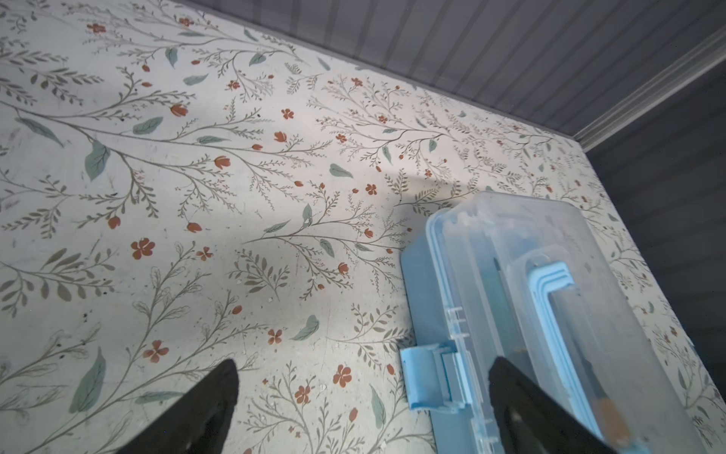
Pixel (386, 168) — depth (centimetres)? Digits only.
35.7

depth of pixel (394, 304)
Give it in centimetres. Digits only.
27.5

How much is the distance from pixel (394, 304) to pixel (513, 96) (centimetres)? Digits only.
55.3

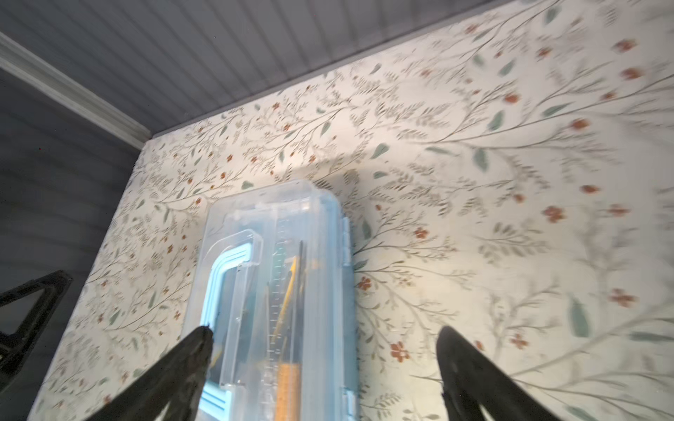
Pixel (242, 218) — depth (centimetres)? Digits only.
25.6

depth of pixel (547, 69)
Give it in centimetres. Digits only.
29.8

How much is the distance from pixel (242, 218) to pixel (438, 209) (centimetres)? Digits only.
23.3

